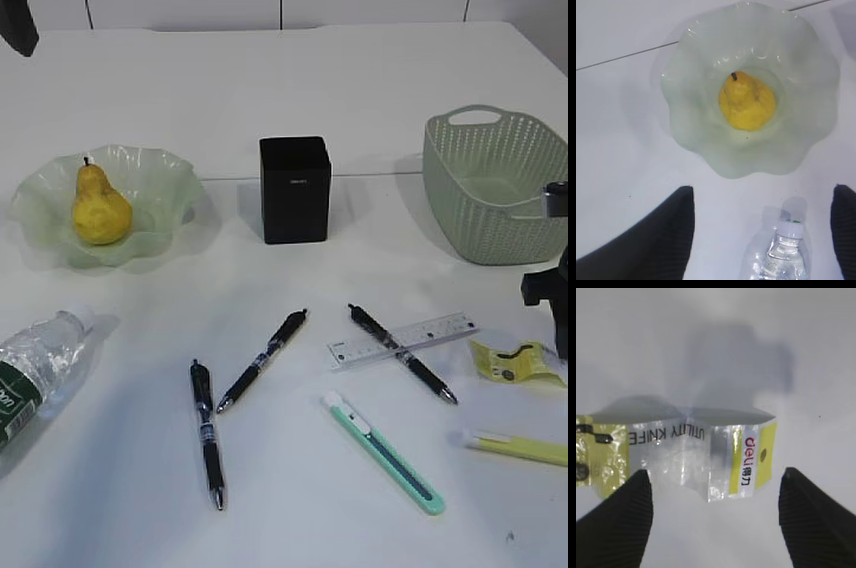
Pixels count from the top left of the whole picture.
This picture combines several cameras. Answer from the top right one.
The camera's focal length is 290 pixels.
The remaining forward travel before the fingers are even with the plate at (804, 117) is 0.256m.
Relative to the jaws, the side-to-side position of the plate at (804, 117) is 0.058m to the right.
